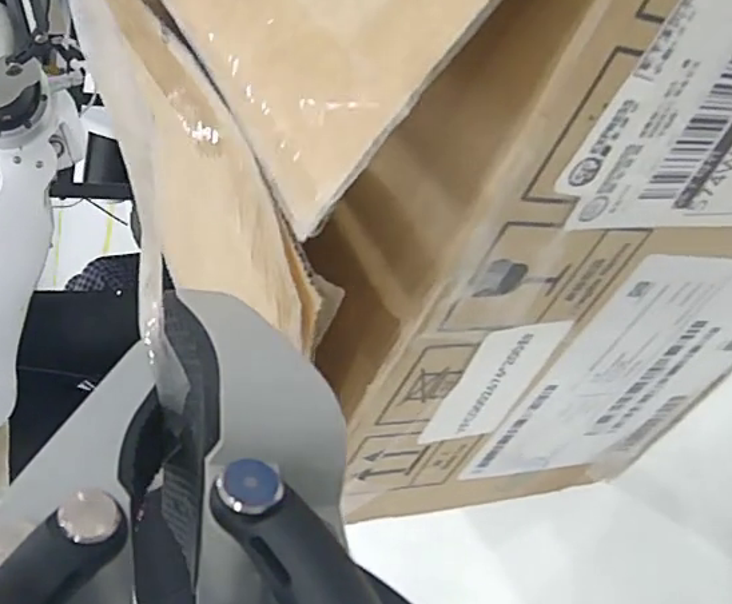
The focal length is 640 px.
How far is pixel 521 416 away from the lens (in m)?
0.226

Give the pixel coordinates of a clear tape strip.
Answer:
(155, 267)

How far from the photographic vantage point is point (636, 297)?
7.89 inches

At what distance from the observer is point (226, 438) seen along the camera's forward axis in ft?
0.283

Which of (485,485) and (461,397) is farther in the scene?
(485,485)

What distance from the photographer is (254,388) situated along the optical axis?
93 millimetres

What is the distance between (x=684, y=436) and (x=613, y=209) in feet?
0.519

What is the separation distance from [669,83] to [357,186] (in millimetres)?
72

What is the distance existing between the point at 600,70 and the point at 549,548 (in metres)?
0.268

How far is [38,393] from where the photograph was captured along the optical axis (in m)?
0.976

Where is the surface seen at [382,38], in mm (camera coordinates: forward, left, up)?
(136, -3, 52)

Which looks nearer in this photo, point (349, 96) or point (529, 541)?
point (349, 96)

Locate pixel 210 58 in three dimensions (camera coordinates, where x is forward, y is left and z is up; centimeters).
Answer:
(18.5, 4.5, 7.0)

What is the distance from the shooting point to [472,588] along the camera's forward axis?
38.4 centimetres

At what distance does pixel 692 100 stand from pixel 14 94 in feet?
1.382

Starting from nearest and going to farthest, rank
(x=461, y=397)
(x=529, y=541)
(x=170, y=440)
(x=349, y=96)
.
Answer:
(x=170, y=440) < (x=349, y=96) < (x=461, y=397) < (x=529, y=541)

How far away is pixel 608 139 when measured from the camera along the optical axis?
0.147 m

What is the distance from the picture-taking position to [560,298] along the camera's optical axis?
18.4 centimetres
